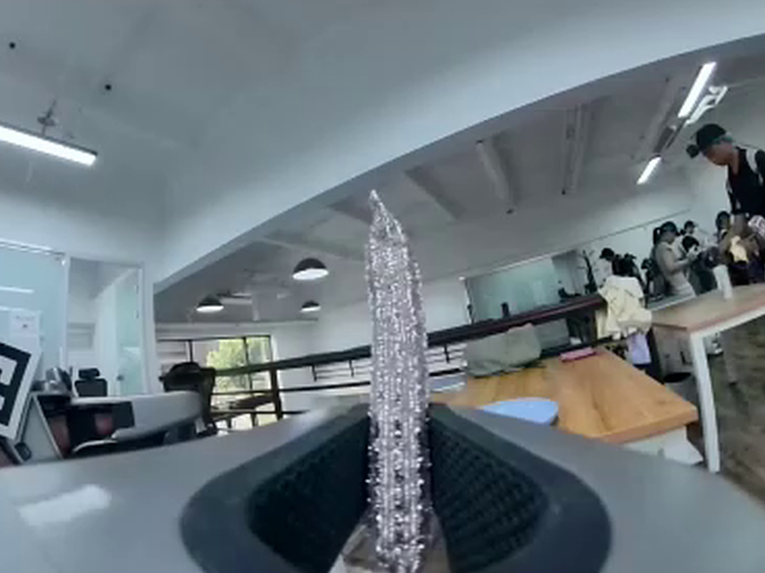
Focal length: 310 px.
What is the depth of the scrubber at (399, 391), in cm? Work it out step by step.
Physical size ≈ 1.9 cm
Endpoints: (371, 392), (429, 391)
Size in the image = sqrt((429 - 371)^2 + (392 - 391)^2) = 58 px
Distance from the camera = focal length * physical size / size in the image = 310 * 1.9 / 58 = 10.2 cm
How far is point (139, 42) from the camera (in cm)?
191.8
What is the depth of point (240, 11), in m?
2.013
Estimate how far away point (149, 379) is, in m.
2.780
